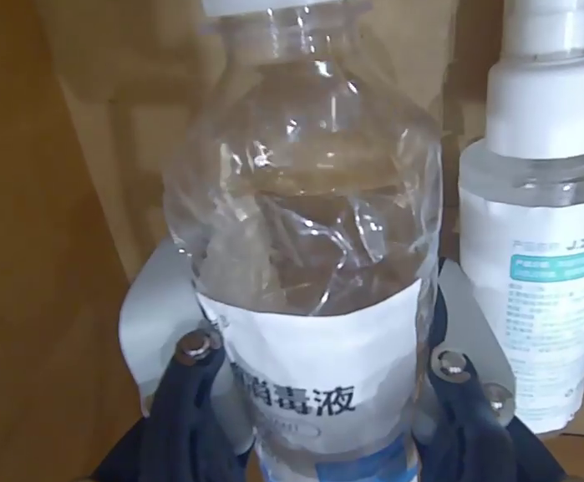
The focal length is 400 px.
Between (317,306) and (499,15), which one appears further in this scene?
(499,15)

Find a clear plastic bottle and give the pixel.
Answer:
[300,179]

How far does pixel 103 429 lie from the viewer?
15.3 centimetres

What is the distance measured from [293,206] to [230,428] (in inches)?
2.21

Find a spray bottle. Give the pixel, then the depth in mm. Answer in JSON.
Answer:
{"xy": [546, 256], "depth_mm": 88}

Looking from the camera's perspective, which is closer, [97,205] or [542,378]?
[542,378]

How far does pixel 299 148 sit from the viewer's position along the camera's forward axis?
0.071 metres

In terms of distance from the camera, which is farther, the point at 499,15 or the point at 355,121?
the point at 499,15

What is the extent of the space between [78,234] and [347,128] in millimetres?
110

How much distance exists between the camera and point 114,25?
11.8cm

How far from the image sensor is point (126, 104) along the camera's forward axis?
130mm

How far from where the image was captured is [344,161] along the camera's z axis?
0.235ft

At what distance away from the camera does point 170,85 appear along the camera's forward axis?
4.86 inches

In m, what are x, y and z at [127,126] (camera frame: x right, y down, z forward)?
(-0.052, -0.036, 0.133)

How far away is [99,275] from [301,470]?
0.101 metres

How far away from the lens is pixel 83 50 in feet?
0.407

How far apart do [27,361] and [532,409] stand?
0.150 m

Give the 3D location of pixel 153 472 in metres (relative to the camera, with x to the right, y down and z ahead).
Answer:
(-0.024, 0.041, 0.069)

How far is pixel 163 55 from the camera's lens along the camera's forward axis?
119 mm
